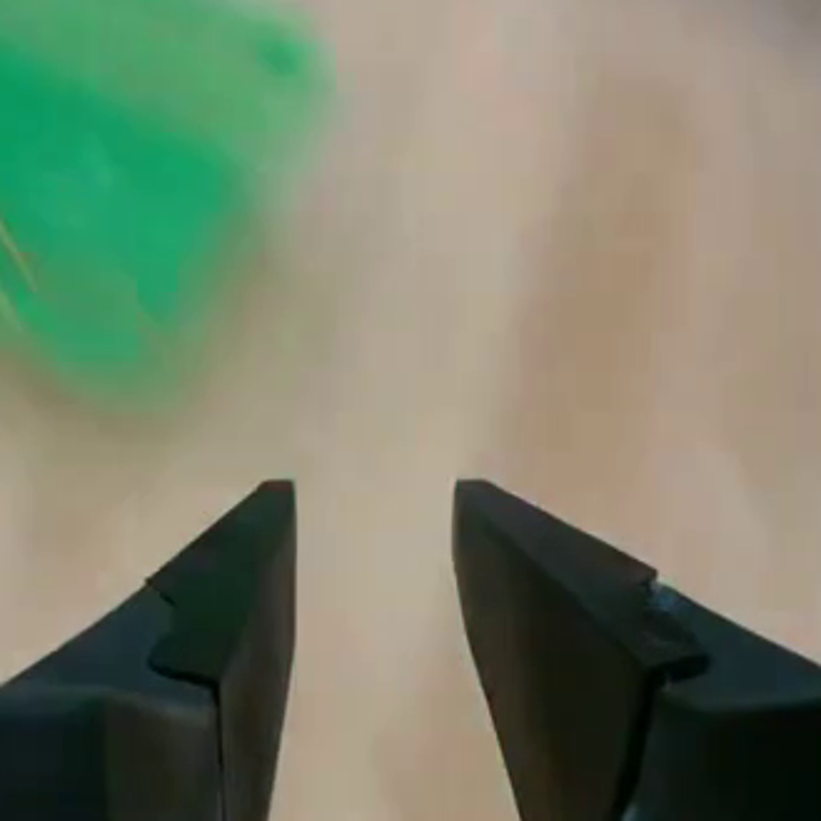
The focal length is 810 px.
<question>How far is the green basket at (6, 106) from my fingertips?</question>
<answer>Around 22.1 cm.</answer>
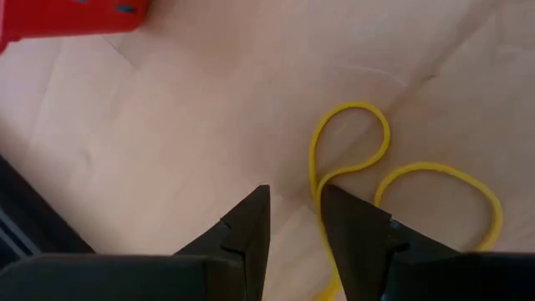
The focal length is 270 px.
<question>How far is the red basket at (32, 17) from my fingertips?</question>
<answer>Around 10.3 cm.</answer>
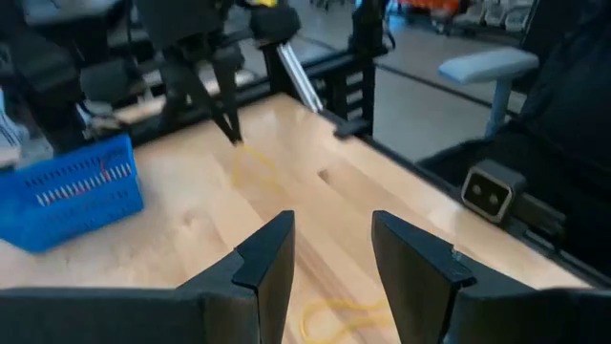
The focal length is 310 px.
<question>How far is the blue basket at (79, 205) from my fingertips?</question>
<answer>Around 34.8 cm.</answer>
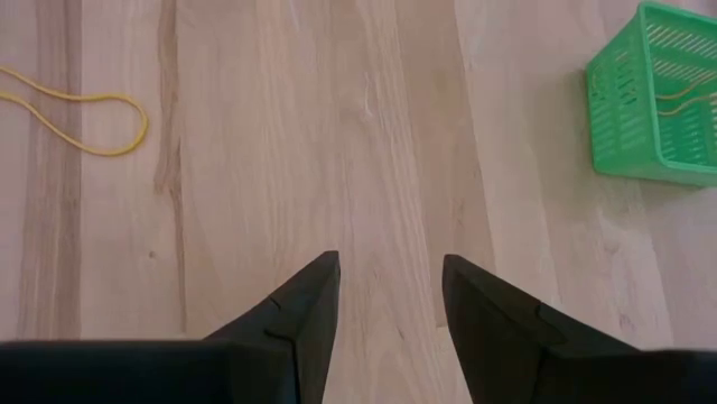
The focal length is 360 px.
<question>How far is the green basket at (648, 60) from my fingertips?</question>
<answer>Around 23.4 cm.</answer>
